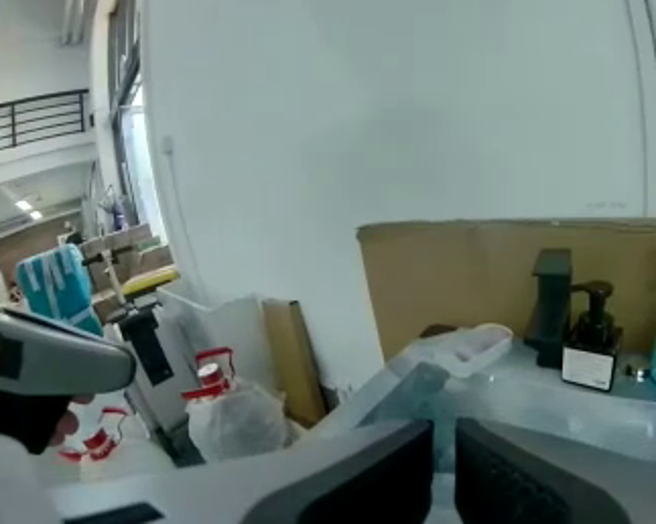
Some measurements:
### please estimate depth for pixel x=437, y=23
44.7cm

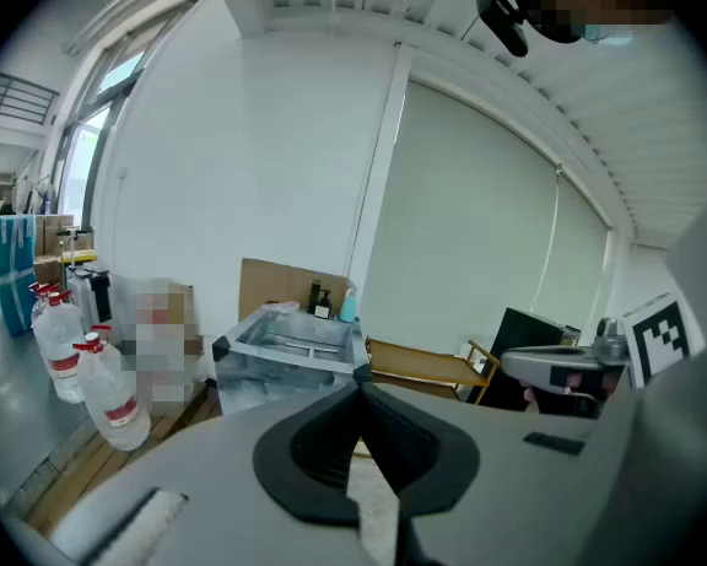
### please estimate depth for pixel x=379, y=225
115.9cm

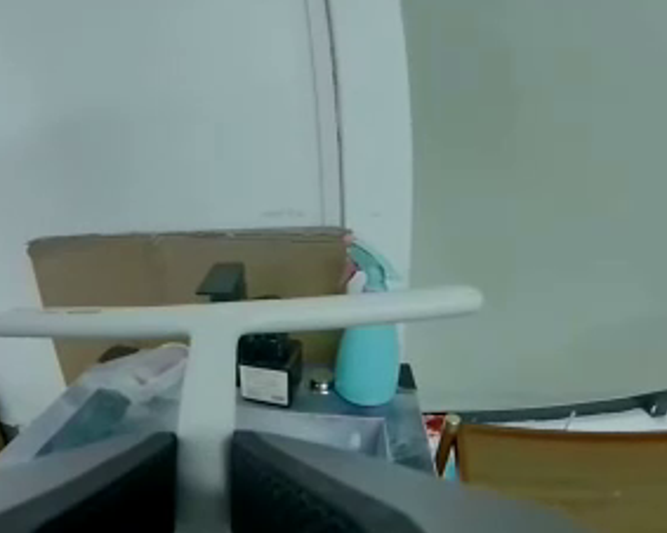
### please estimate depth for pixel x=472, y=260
74.2cm

